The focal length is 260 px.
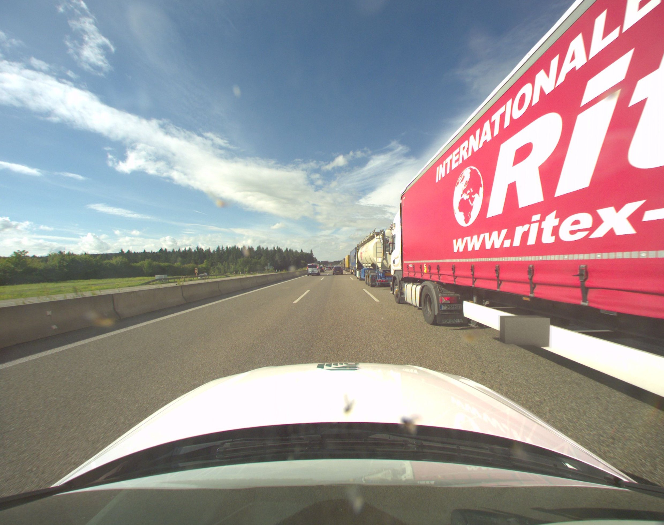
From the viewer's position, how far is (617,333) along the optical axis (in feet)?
8.47

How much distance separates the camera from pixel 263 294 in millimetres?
14497

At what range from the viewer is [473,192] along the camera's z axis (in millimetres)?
4343

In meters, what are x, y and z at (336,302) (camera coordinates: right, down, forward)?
(0.21, 1.65, 10.88)

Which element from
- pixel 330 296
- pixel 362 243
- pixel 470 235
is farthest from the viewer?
pixel 362 243

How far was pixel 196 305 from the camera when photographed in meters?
10.8

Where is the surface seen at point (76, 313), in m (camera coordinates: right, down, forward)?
(-6.72, 1.33, 6.93)

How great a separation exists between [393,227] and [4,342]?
36.9ft

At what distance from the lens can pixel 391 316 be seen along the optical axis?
768cm

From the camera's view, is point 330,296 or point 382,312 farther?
point 330,296

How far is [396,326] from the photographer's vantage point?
20.8 feet

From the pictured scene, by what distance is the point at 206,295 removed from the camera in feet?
44.1

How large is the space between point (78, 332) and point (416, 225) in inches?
358

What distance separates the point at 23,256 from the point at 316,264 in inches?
2116

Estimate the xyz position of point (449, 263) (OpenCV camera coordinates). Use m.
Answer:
(2.41, 0.02, 5.25)

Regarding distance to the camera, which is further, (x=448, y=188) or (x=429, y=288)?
(x=429, y=288)

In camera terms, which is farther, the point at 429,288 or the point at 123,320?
the point at 123,320

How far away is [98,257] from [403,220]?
70294mm

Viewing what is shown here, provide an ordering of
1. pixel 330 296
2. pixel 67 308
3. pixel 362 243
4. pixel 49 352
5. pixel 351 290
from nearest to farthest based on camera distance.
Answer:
pixel 49 352 → pixel 67 308 → pixel 330 296 → pixel 351 290 → pixel 362 243

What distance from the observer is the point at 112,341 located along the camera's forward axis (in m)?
5.52

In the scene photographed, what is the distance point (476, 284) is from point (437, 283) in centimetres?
199

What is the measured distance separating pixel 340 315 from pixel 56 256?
72.7 meters

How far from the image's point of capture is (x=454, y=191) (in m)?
5.00
